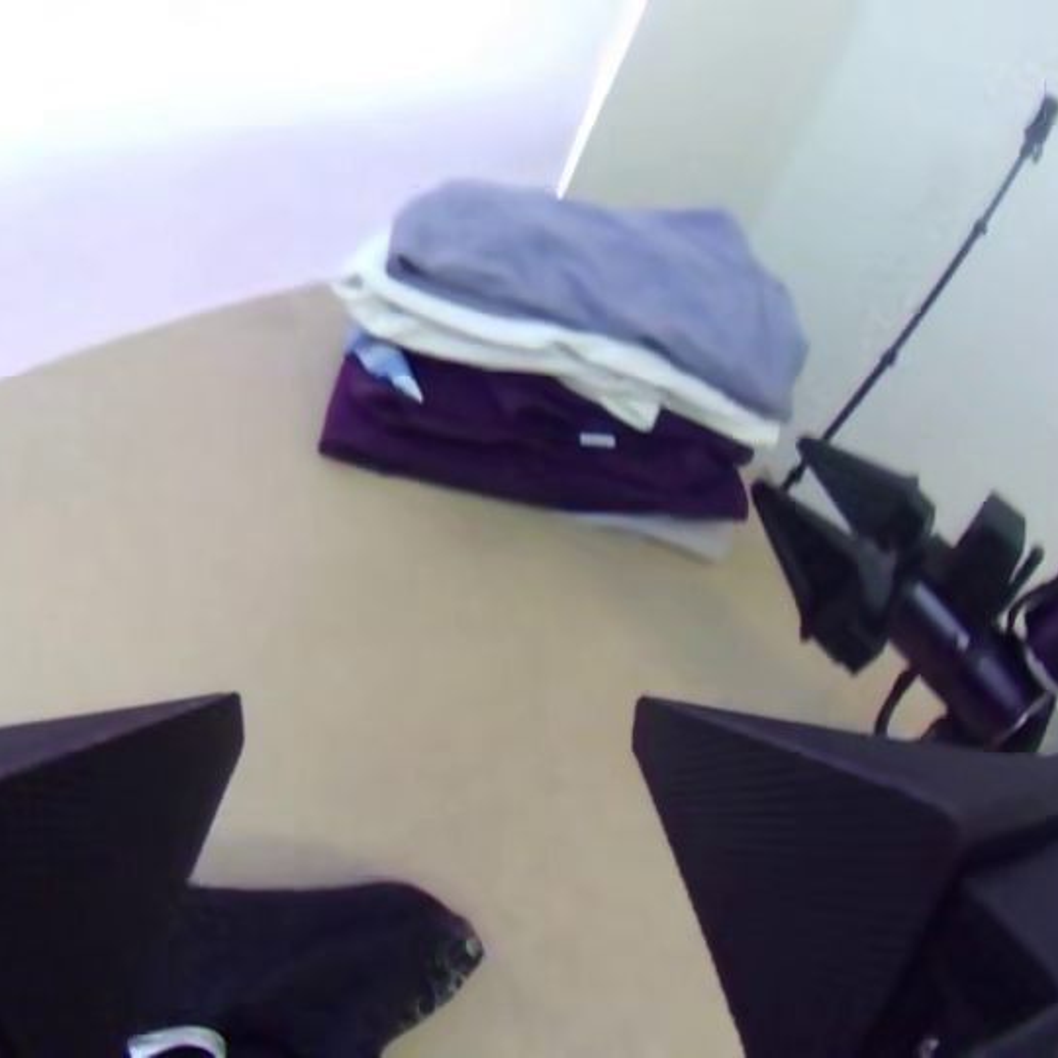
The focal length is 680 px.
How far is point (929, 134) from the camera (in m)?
1.062
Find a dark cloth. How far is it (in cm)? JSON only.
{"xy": [504, 435], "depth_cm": 45.3}
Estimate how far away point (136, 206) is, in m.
0.530
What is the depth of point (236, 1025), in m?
0.204
